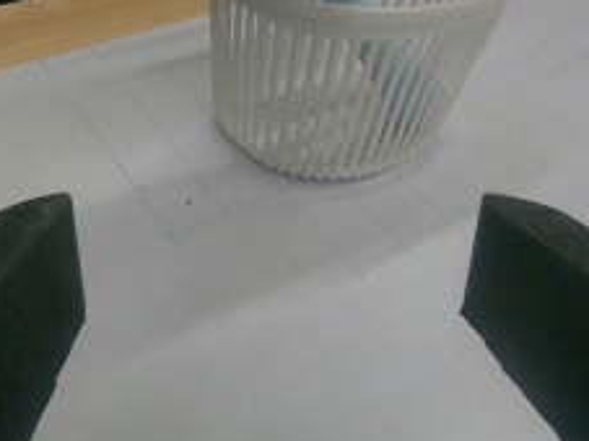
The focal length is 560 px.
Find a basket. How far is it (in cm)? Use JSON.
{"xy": [359, 60], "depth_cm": 21.9}
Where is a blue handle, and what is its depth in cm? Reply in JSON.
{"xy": [393, 66], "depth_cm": 22.4}
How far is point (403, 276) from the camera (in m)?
0.25
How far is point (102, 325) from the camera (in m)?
0.22
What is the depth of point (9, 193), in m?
0.26
